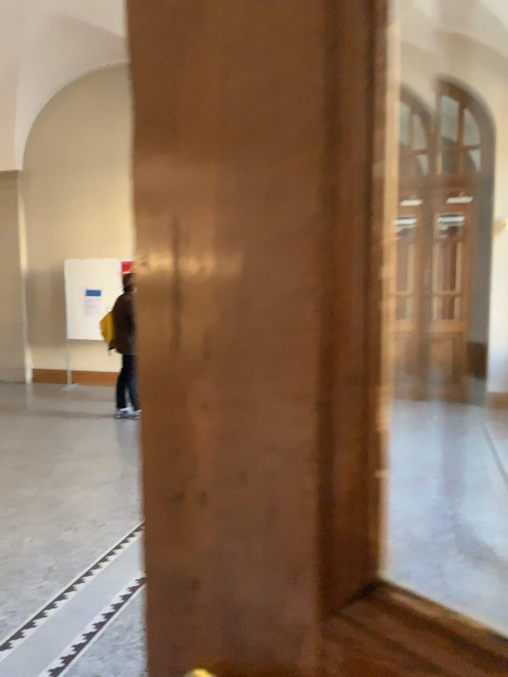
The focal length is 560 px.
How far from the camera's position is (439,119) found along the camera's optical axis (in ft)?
5.45

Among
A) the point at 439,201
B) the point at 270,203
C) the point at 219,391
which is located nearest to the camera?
the point at 270,203

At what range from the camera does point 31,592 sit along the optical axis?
2902 millimetres

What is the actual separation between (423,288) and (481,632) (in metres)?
1.58

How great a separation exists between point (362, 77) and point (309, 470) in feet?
0.53

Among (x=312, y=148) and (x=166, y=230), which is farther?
(x=166, y=230)

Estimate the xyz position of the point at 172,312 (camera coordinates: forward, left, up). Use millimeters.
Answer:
(297, 43, 10)

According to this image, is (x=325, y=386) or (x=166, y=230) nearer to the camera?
(x=325, y=386)

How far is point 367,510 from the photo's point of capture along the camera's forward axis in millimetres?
236

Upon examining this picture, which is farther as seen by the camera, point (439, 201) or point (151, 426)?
point (439, 201)

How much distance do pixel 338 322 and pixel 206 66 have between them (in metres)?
0.14

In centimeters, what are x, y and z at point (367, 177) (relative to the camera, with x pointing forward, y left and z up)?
(23, -5, 6)

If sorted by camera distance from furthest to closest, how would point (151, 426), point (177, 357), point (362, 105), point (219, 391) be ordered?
point (151, 426)
point (177, 357)
point (219, 391)
point (362, 105)

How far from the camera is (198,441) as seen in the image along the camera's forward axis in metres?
0.29

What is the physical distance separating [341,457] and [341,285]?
7 cm

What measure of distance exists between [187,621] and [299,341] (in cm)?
18

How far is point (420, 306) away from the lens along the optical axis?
1.70m

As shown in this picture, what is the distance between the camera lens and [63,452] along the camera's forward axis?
4.94 m

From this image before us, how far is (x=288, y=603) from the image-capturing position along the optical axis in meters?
0.25

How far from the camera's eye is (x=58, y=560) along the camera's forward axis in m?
3.18

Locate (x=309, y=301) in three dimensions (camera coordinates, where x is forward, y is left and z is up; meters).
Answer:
(0.23, -0.02, 0.01)

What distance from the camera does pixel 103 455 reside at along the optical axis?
4863mm

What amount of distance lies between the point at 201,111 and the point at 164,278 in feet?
0.28
